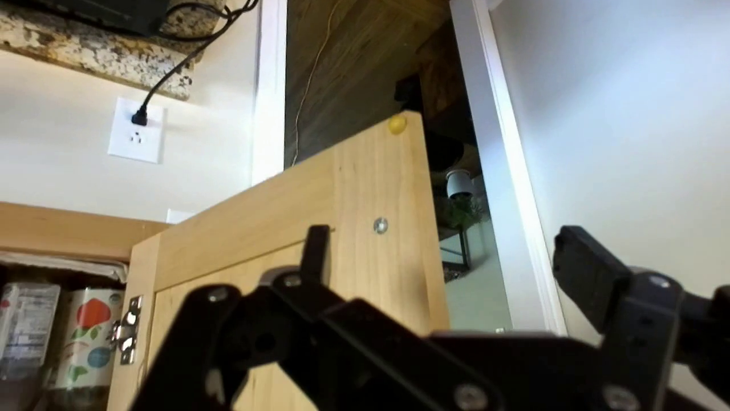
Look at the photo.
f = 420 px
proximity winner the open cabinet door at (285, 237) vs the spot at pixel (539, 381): the spot at pixel (539, 381)
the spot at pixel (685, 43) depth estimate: 1240 mm
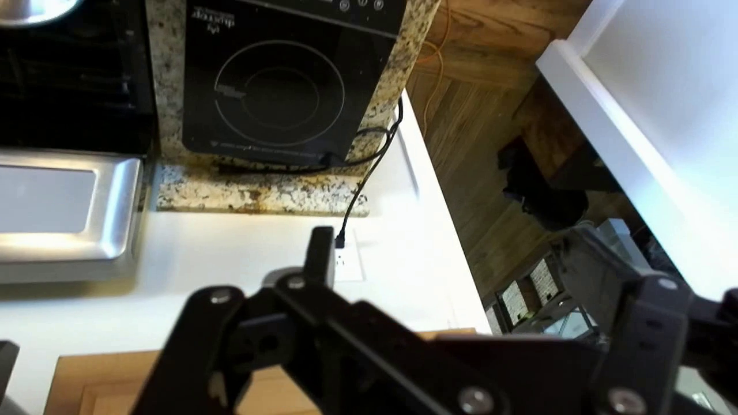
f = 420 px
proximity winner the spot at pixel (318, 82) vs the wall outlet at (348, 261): the spot at pixel (318, 82)
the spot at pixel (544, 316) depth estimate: 3667 mm
